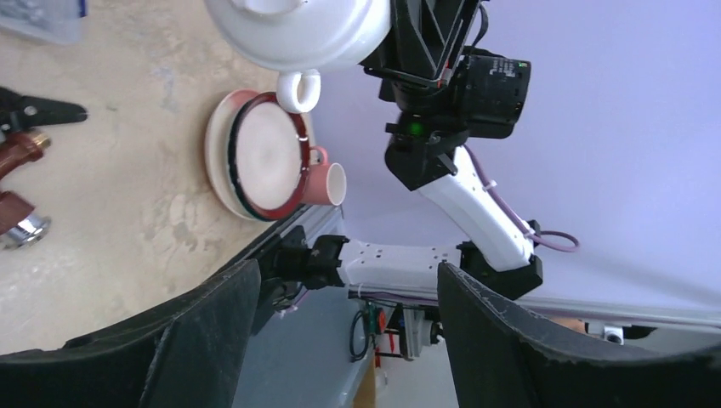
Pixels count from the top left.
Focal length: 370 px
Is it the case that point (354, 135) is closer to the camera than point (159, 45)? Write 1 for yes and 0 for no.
0
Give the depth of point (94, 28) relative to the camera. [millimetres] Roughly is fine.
386
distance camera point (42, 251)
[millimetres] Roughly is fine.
346
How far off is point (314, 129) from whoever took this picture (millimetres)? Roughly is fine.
882
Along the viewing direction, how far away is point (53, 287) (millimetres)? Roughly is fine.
354
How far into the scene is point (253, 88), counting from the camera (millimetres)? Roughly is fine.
634
